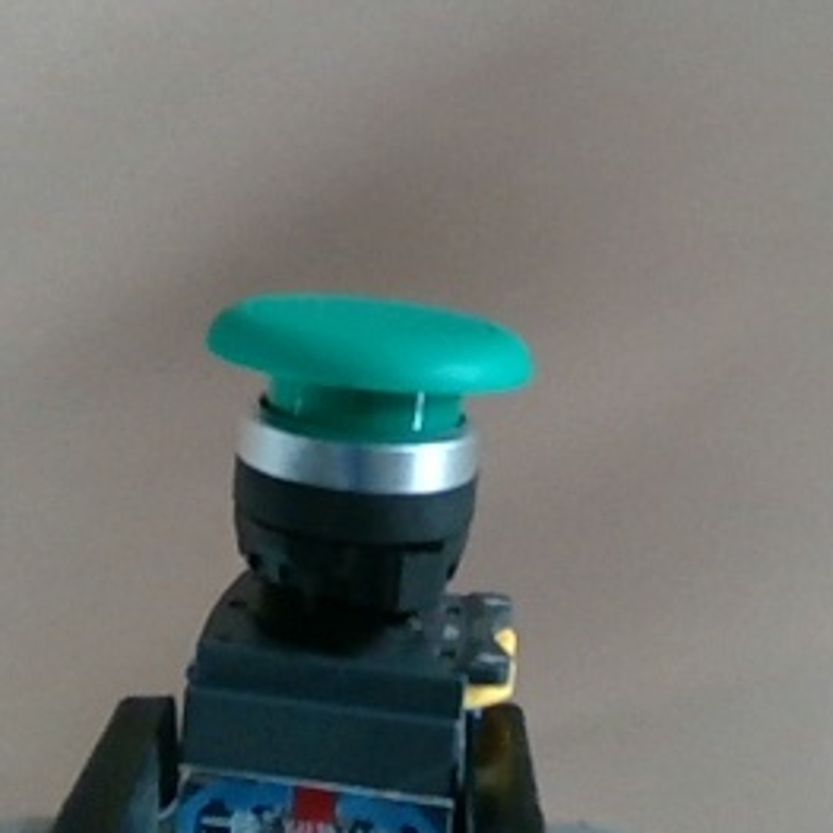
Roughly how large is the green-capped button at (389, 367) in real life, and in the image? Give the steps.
True size ≈ 3.5 cm
Endpoints: (239, 367), (530, 367)
Size in the image = 530 − 239 = 291 px
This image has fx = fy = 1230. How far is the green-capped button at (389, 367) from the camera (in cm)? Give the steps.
Distance = focal length × true size ÷ size in the image = 1230 × 3.5 ÷ 291 = 14.8 cm
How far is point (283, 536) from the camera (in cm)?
14.7
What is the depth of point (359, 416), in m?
0.145
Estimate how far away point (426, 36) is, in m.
0.384
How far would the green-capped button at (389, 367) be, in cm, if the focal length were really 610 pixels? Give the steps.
Distance = focal length × true size ÷ size in the image = 610 × 3.5 ÷ 291 = 7.3 cm
